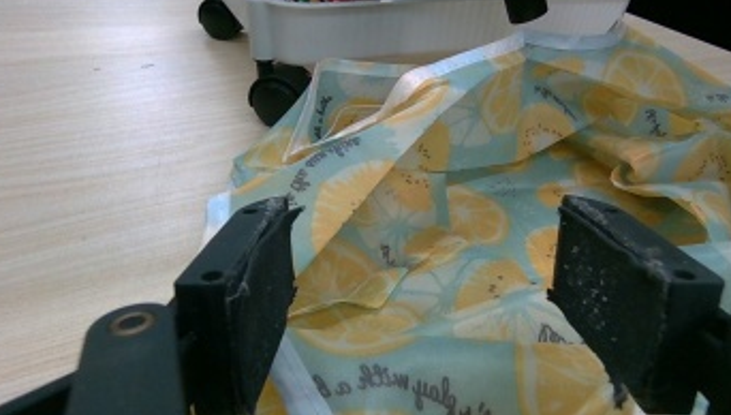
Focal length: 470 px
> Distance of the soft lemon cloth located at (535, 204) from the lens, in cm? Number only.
25.0
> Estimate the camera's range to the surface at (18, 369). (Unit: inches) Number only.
6.1
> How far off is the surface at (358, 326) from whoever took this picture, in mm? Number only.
161
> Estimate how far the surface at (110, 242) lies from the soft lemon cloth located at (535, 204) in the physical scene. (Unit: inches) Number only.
8.2
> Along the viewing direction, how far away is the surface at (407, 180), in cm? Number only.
20.3
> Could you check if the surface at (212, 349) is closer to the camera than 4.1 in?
Yes
